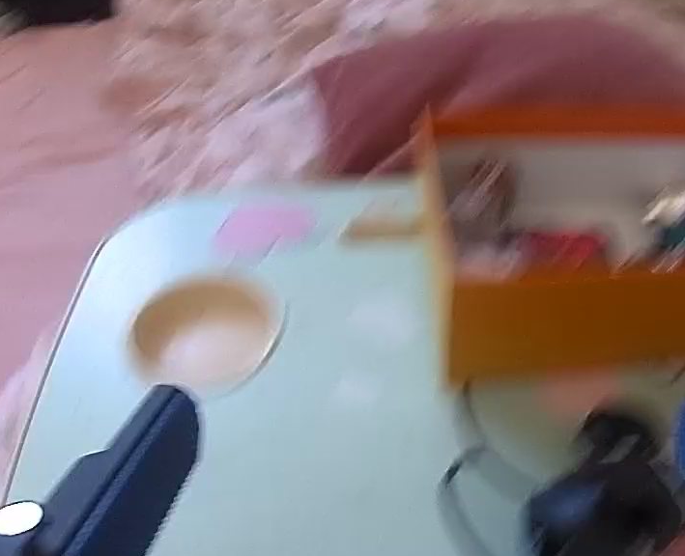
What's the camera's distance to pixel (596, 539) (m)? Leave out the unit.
0.160
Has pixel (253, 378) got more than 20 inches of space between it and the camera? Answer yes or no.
no
